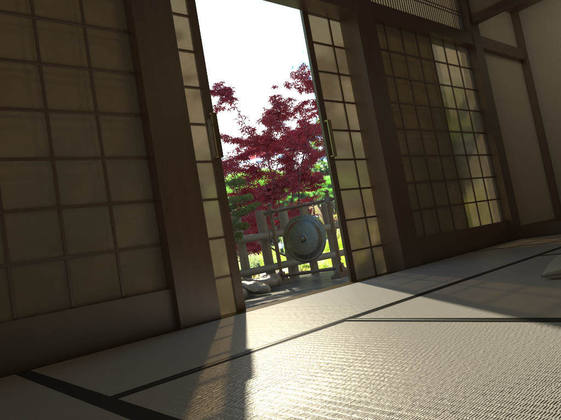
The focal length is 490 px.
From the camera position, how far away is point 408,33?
15.7 ft

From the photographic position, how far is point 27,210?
2315mm

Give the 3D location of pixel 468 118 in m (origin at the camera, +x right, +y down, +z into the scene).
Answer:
(2.03, -0.99, 5.25)

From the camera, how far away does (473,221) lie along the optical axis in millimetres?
4950

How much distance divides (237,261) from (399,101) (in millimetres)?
2310

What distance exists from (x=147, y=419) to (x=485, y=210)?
4.75 m

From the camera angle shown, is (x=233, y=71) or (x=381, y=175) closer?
(x=381, y=175)

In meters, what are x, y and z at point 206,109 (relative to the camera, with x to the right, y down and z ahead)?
(-0.49, -0.66, 3.21)

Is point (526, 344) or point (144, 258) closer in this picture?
point (526, 344)

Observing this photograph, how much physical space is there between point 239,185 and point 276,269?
1600 millimetres

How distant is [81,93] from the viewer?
2589 mm

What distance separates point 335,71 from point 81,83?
7.31 ft

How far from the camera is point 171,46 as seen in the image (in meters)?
2.89

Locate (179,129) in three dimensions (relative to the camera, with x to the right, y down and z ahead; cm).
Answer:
(-59, -47, 282)

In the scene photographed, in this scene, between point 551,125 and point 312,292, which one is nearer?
point 312,292

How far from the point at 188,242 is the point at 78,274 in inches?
23.6

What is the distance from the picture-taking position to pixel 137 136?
2.75m

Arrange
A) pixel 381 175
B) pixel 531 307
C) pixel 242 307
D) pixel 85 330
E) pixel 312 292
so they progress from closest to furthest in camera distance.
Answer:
pixel 531 307 < pixel 85 330 < pixel 242 307 < pixel 312 292 < pixel 381 175

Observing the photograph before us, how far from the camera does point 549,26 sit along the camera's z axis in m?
6.17

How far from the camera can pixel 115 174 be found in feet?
8.63

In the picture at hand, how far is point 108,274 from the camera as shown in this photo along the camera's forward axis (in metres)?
2.51

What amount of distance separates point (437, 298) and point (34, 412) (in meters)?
1.59

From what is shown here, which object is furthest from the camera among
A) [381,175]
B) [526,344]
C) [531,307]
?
[381,175]
